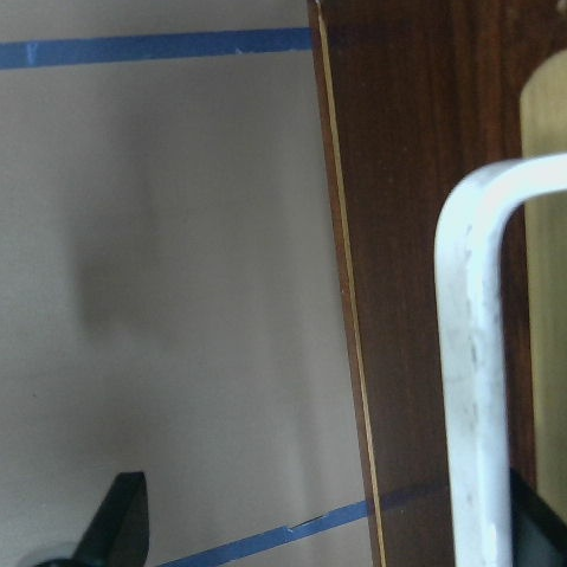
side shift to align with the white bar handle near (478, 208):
right by 3 cm
